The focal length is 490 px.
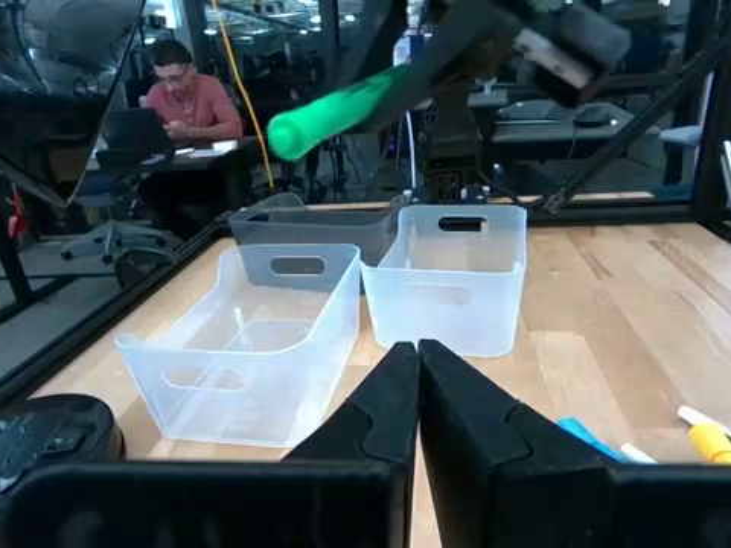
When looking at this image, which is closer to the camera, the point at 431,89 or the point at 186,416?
the point at 431,89

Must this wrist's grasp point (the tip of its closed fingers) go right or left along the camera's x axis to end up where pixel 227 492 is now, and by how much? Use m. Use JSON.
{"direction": "left", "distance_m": 0.021}

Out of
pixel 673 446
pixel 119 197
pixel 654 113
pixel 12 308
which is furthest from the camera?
pixel 119 197

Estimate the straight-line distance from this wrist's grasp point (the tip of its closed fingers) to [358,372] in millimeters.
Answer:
314

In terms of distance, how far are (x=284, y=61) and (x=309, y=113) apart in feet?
11.04

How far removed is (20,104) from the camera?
9.58 inches

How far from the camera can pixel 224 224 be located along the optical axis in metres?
0.80

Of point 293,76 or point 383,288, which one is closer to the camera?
point 383,288

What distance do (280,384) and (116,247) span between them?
3.41m

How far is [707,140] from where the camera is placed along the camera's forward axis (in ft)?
2.08

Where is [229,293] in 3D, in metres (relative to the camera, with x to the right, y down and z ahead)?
(-0.145, 0.021, 0.527)

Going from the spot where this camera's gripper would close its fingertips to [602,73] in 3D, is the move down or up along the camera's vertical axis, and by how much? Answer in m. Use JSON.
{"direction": "up", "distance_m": 0.113}

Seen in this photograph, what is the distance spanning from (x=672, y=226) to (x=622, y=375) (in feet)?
1.28

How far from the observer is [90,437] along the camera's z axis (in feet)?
1.03

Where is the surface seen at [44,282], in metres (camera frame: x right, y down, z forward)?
(-1.878, 0.050, 2.884)

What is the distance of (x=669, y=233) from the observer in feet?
2.11

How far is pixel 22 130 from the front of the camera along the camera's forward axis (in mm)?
247

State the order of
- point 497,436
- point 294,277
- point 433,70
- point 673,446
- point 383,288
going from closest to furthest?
point 497,436 → point 433,70 → point 673,446 → point 383,288 → point 294,277

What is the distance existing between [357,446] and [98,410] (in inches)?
13.55

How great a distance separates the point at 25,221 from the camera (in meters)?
3.53

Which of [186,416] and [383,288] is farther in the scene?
[383,288]

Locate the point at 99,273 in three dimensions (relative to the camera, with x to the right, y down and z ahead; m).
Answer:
(-1.596, -0.004, 2.962)

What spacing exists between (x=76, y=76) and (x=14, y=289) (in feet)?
9.55

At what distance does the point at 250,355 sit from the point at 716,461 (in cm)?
28.0

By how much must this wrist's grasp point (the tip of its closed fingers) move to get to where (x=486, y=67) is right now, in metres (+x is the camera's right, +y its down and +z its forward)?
(0.052, -0.128, 0.149)

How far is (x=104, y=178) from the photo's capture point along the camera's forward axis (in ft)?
7.02

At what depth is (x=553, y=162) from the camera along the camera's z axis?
103.7 cm
